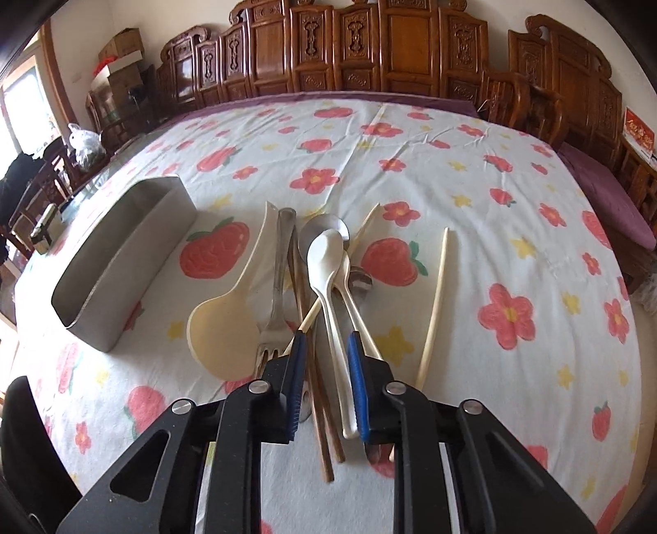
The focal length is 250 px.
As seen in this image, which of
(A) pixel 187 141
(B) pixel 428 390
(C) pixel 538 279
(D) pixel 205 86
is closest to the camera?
(B) pixel 428 390

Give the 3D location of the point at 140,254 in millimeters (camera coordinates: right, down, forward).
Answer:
(-183, -22, 198)

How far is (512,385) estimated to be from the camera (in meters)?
0.128

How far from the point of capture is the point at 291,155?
33.0 centimetres

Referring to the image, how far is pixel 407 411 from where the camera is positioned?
2.57 inches

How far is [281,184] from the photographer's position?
286 mm

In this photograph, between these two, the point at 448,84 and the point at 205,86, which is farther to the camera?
the point at 205,86

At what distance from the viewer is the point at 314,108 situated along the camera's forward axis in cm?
46.4

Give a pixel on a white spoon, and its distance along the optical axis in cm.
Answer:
[327, 255], 17.5 cm

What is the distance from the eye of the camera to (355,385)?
3.42 inches

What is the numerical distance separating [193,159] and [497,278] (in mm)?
497

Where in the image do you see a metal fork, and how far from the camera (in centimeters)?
(277,296), 19.3 centimeters

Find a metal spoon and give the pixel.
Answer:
[329,225]

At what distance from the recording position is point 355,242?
21.4cm

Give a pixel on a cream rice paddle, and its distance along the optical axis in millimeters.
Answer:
(224, 329), 154 millimeters

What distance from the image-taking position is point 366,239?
0.714 ft

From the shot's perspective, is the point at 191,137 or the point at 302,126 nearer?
the point at 302,126

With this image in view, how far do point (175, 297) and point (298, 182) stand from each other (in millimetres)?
187

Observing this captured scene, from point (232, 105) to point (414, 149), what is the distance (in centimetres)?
121.4

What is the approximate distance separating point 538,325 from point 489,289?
55 millimetres

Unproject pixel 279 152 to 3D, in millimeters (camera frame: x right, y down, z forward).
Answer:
(-71, -187, 342)
